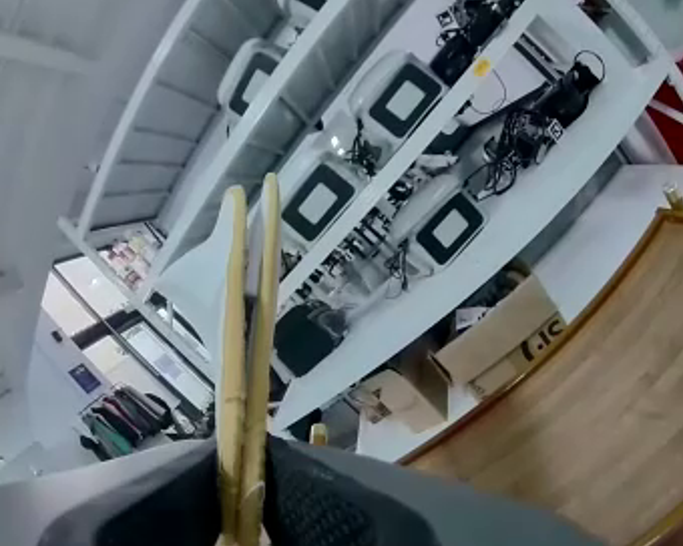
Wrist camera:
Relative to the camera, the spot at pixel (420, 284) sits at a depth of 116.2 centimetres.
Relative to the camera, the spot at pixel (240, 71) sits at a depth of 91.8 centimetres.
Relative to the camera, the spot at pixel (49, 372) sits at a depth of 266.8 centimetres.
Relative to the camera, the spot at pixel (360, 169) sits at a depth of 104.8 centimetres.
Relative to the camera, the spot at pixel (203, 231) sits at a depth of 124.8 centimetres.
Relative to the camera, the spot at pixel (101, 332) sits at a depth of 411.5 centimetres.
